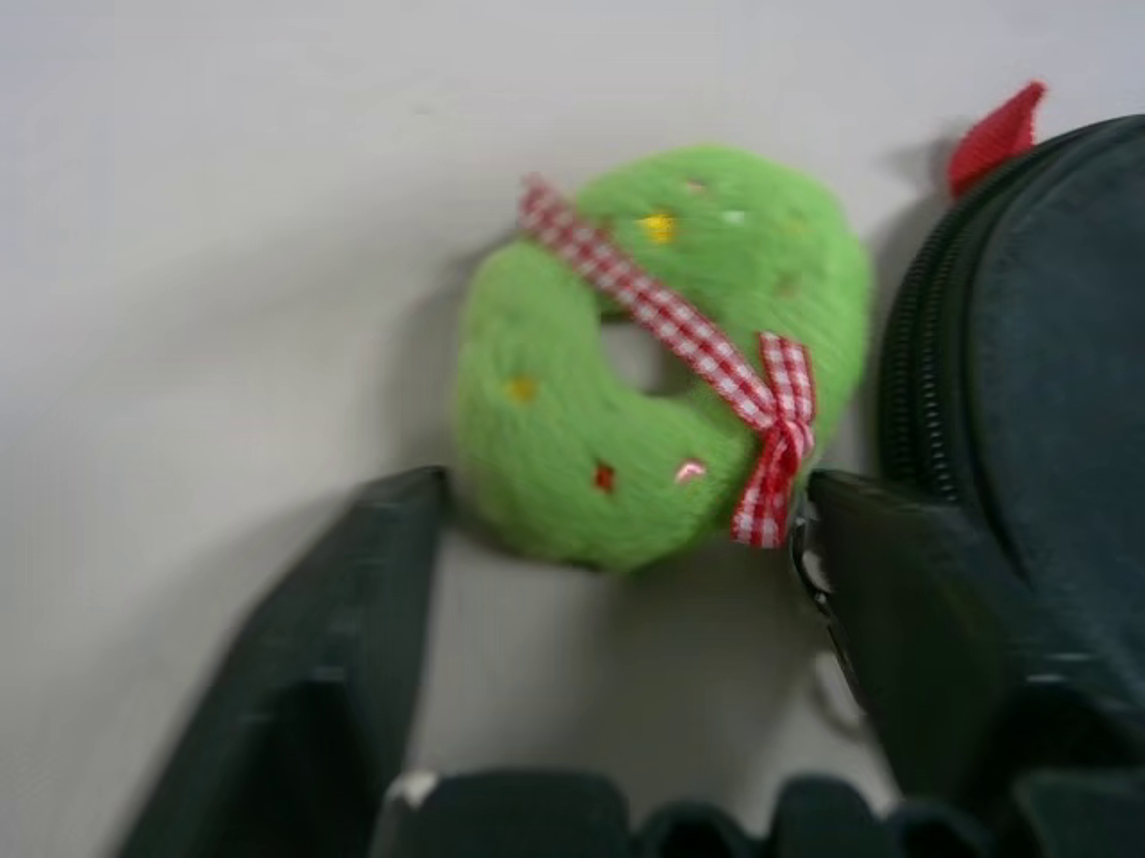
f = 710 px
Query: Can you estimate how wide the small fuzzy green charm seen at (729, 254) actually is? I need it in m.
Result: 0.057 m
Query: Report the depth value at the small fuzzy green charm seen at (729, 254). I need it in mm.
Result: 106 mm
